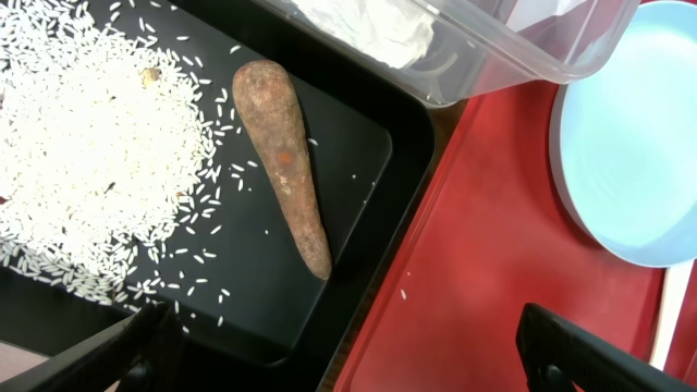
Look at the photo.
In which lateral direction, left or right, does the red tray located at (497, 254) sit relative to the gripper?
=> Right.
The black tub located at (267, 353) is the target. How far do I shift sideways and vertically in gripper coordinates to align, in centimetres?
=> 4.9 cm to the left; 10.7 cm down.
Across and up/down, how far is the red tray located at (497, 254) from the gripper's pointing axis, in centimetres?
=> 10.4 cm to the right; 7.1 cm down.
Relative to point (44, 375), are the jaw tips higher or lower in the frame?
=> Higher.
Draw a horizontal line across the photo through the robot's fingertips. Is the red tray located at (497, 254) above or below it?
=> Above.
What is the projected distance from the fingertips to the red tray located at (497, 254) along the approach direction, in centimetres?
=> 13.2 cm.
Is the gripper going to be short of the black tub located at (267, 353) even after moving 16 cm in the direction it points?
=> No.
